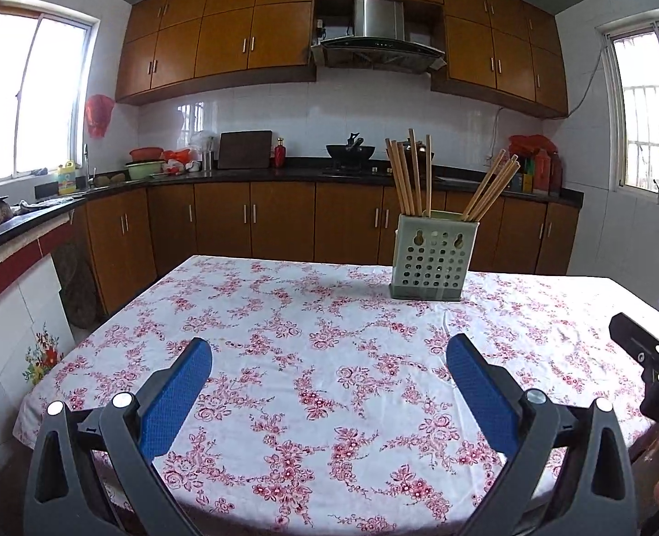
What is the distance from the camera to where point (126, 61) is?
1376 mm

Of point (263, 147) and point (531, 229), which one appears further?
point (263, 147)

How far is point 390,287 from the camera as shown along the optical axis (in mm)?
498

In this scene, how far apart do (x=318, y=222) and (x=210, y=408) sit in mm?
1438

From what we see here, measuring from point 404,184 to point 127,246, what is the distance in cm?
172.9

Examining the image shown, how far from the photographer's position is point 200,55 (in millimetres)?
1411

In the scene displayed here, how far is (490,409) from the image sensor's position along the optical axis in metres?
0.073

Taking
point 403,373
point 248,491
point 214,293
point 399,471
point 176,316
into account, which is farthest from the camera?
point 214,293

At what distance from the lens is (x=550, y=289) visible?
0.510 metres

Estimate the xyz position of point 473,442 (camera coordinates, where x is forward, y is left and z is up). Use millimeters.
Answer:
(199, -131, -161)

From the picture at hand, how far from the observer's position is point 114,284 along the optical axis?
133.9 centimetres

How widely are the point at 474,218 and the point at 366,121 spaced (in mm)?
1806

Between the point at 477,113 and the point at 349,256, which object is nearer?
the point at 349,256

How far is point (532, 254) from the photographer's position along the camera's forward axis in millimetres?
1603

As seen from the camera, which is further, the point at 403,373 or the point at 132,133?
the point at 132,133

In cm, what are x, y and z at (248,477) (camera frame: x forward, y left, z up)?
(16.9, 6.3, -16.3)

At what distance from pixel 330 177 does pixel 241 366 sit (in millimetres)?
1366

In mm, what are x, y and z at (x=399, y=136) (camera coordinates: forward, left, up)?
(1928, -526, 989)

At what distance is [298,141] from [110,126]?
1612 mm

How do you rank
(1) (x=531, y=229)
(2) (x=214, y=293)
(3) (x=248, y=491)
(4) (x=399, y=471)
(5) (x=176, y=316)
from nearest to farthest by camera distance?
1. (3) (x=248, y=491)
2. (4) (x=399, y=471)
3. (5) (x=176, y=316)
4. (2) (x=214, y=293)
5. (1) (x=531, y=229)

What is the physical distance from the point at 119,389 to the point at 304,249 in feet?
4.844

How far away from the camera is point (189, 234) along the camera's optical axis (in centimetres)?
167.2

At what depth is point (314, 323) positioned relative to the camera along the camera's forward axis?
39.3 centimetres
